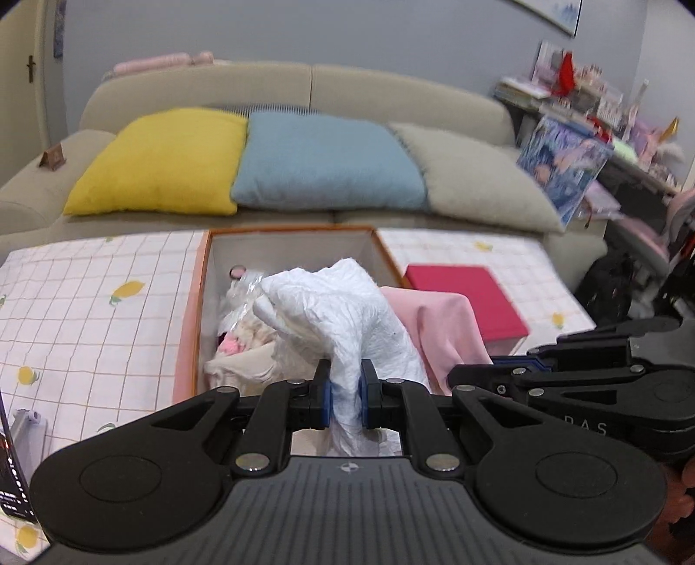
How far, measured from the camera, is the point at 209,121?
27.65 inches

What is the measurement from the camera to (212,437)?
6.8 centimetres

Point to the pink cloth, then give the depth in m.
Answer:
[439,330], 0.189 m

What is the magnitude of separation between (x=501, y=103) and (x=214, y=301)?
1658 millimetres

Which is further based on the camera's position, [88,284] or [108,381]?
[88,284]

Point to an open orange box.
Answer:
(191, 313)

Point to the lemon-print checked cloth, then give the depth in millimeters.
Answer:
[87, 304], 386 millimeters

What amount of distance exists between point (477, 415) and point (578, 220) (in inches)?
43.74

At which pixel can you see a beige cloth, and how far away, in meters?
(243, 361), 0.282 meters

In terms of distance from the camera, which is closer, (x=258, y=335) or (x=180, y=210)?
(x=258, y=335)

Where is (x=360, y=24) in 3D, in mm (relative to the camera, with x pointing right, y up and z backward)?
(49, 1165, -1060)

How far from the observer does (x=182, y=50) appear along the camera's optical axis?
977 millimetres

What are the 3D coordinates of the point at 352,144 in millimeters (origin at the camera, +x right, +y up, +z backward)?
(7, 346, -711)

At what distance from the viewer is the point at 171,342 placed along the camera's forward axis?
1.232 feet

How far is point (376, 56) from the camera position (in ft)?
3.86

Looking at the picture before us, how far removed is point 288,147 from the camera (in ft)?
2.15

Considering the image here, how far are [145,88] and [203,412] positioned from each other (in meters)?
1.43

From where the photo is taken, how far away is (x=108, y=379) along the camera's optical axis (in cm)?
31.2

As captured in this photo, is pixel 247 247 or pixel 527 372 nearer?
pixel 527 372

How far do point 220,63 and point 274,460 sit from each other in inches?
56.98

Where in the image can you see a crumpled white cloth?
[343, 313]

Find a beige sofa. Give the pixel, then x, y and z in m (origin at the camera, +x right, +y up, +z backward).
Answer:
(313,87), at (-0.143, 0.799, -1.089)

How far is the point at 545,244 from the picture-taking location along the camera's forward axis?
2.782 feet
